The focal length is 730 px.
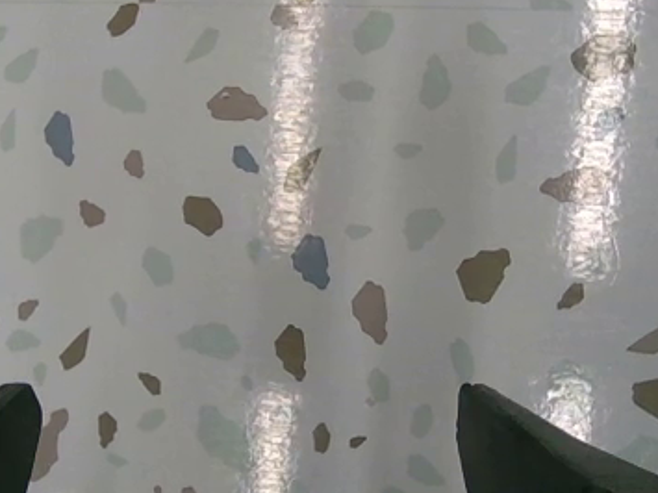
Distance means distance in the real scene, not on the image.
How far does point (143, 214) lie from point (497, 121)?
0.12 metres

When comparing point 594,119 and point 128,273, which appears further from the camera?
point 128,273

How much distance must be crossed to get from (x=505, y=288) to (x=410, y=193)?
0.04m

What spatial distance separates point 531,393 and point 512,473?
13.0 cm

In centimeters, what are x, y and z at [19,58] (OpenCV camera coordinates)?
(-11.4, -6.9, 26.0)

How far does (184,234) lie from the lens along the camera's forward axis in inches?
9.96

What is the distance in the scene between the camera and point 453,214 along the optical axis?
0.790 ft

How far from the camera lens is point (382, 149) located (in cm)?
24.3

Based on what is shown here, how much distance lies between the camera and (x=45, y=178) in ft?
0.85

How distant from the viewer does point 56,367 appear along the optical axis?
261mm

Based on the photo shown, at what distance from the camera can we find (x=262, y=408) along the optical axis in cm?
25.1

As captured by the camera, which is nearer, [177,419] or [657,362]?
[657,362]

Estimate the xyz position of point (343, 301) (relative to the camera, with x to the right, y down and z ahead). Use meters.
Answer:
(0.005, 0.019, 0.246)

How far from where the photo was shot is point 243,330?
9.88 inches

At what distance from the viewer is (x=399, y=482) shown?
24.5cm

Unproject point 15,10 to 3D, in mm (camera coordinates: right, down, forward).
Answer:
(-115, -86, 260)

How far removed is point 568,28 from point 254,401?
0.525 feet

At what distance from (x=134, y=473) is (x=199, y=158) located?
117mm

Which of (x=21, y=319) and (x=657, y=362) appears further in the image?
(x=21, y=319)

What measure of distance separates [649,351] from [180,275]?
6.19 inches

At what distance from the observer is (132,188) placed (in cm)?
25.5
